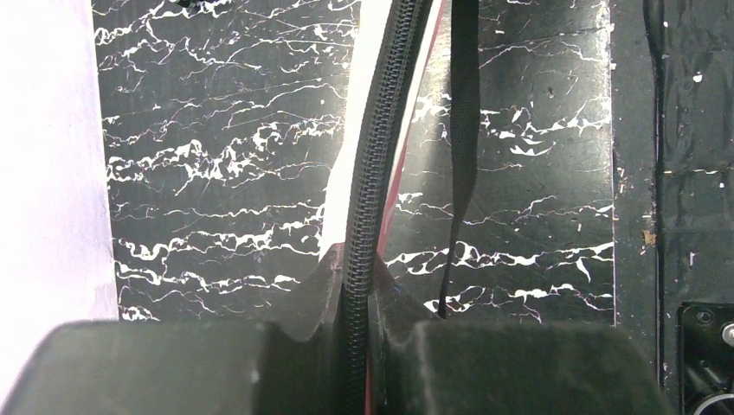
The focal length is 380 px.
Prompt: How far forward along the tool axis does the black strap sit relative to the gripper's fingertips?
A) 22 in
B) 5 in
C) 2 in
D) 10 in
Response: D

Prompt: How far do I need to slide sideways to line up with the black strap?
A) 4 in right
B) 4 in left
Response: A

